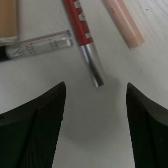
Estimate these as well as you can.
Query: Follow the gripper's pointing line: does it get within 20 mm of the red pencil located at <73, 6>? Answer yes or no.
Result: No
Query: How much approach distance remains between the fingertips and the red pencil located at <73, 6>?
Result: 1.9 in
